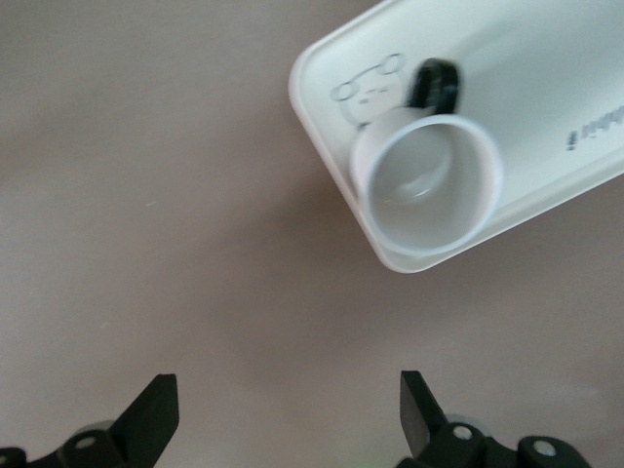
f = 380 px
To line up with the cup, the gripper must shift right.
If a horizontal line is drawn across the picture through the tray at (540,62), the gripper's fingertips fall below it.
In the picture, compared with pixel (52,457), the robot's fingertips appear higher.
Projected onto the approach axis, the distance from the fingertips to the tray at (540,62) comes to 15.0cm.
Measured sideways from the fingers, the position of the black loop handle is 8.7cm right.
